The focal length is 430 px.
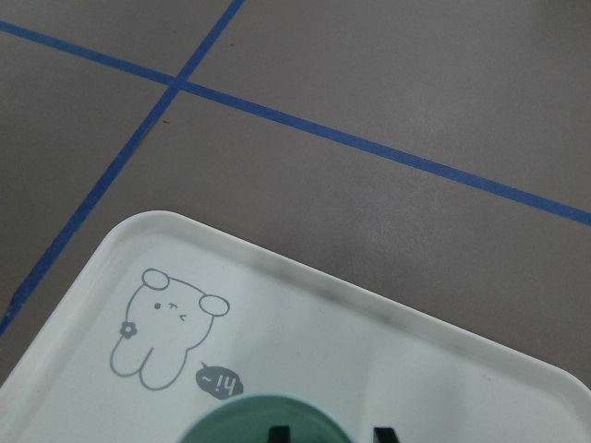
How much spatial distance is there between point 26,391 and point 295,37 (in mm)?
324

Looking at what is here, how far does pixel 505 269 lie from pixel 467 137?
0.348 feet

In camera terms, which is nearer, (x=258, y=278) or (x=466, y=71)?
(x=258, y=278)

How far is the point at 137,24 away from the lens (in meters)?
0.38

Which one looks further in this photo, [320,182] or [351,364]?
[320,182]

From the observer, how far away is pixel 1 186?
30.0cm

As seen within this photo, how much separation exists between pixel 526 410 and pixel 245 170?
22.8cm

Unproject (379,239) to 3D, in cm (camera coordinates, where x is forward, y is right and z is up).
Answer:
(28.4, 5.6, -1.3)

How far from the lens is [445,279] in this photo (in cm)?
27.2

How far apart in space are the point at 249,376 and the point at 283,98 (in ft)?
0.69

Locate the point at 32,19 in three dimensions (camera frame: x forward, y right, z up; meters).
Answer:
(0.378, -0.235, 0.179)

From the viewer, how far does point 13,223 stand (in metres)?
0.29

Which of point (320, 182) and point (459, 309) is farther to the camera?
point (320, 182)

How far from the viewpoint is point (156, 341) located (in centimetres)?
24.9

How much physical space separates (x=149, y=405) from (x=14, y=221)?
15.9 centimetres

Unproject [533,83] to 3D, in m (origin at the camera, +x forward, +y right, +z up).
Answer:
(0.350, 0.195, 0.112)

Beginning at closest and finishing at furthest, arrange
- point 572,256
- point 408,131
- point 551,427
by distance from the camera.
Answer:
1. point 551,427
2. point 572,256
3. point 408,131

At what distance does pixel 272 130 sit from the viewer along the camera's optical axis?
325 millimetres

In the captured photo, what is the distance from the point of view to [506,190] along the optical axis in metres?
0.30

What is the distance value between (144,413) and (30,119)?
9.42 inches

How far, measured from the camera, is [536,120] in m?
0.33

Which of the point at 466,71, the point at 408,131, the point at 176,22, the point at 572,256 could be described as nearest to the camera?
the point at 572,256

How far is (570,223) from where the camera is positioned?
291 mm
